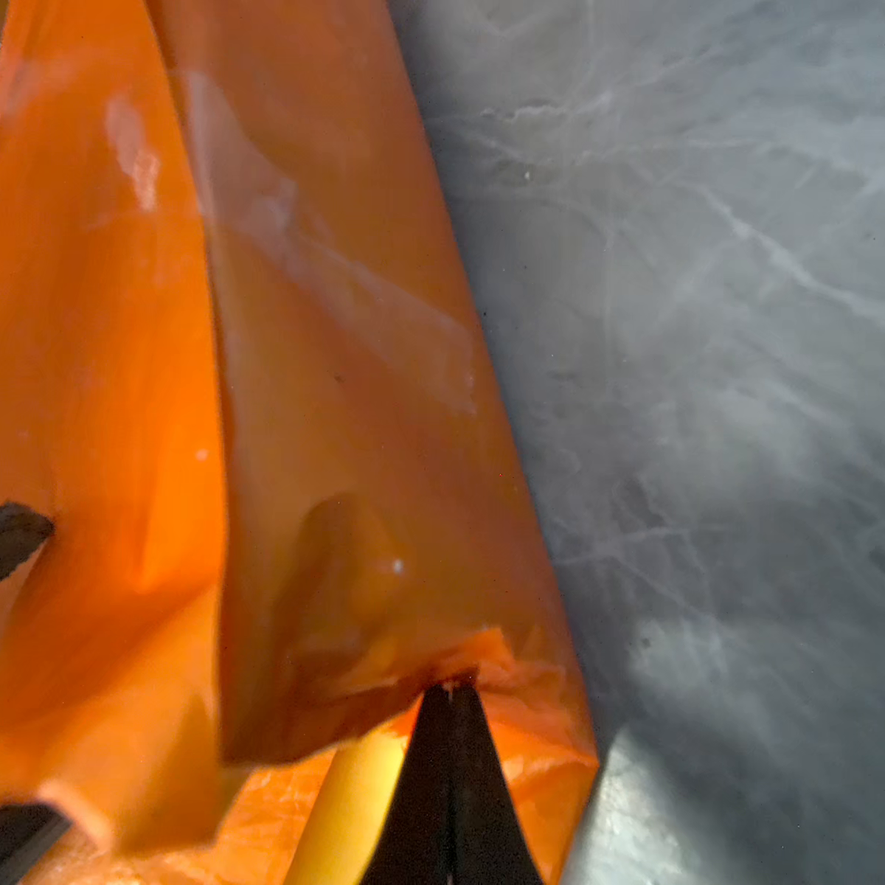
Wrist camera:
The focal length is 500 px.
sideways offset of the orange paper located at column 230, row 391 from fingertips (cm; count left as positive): 2.4
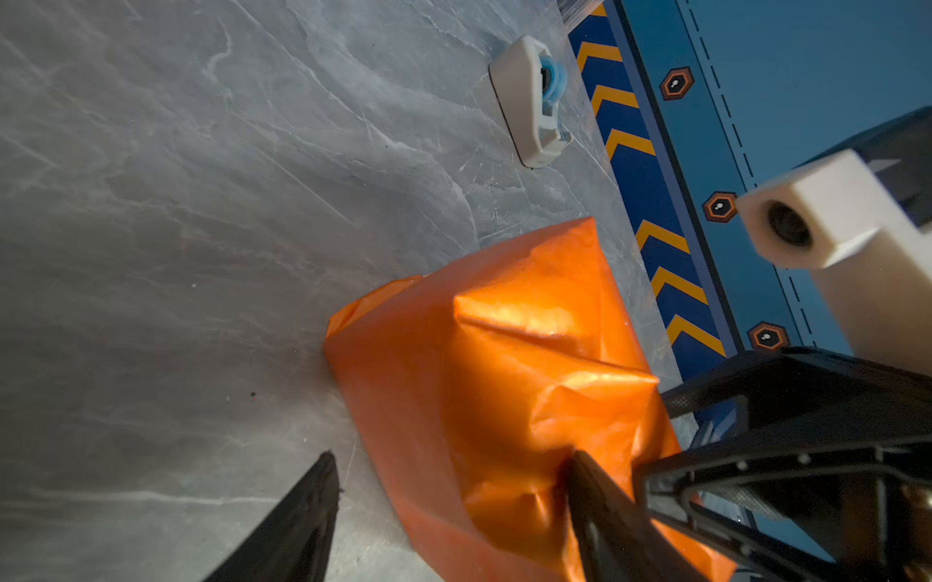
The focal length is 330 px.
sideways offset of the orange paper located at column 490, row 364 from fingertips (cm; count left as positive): -1.1
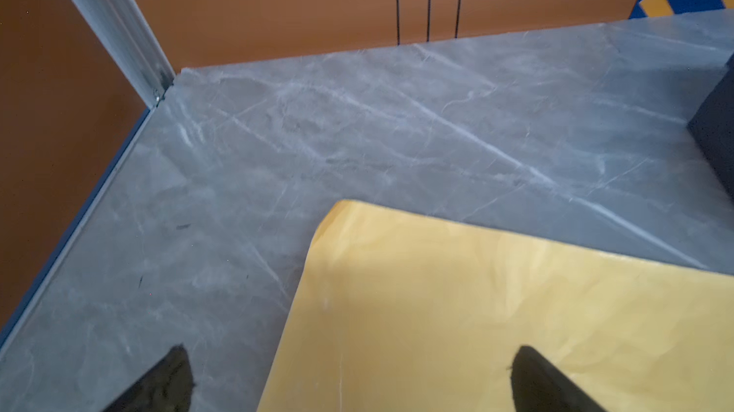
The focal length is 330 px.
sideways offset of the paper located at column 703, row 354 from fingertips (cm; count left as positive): -18.5
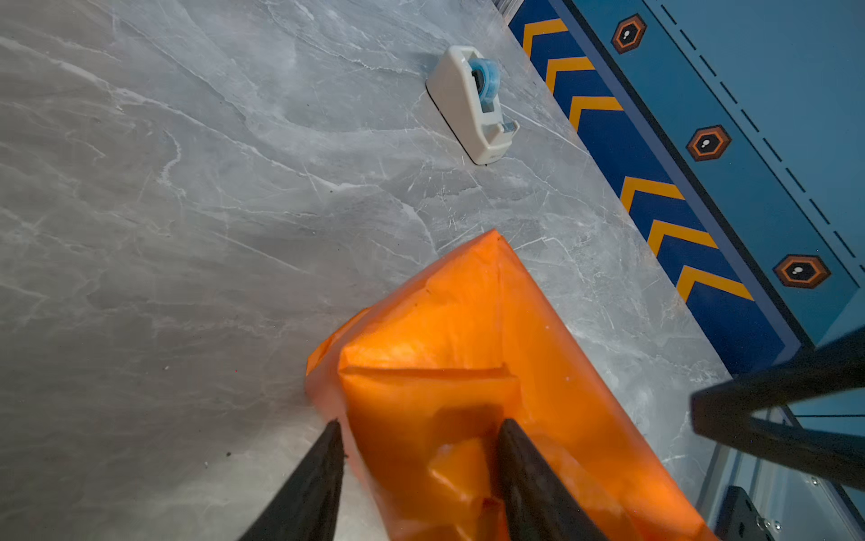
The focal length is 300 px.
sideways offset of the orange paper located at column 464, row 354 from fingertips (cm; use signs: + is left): -1.5
